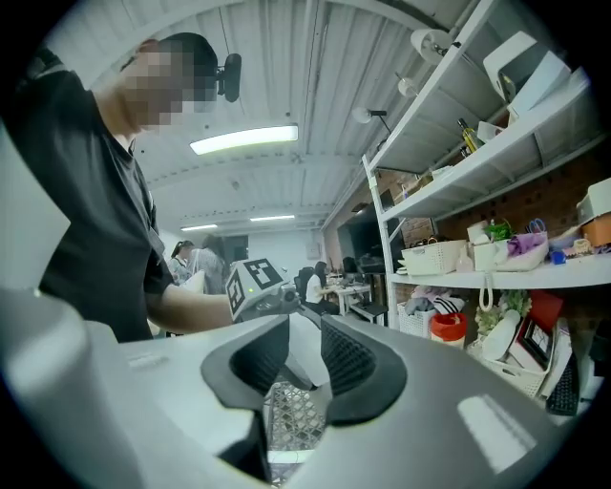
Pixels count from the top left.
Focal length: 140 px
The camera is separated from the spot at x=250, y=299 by 0.17 metres.
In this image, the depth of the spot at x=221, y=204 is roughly 3.32 metres.
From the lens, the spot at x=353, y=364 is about 0.07 metres away.
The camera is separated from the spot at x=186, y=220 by 3.66 metres.
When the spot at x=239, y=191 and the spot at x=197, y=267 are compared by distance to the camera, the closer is the spot at x=197, y=267.
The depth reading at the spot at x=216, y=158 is 1.82 metres.
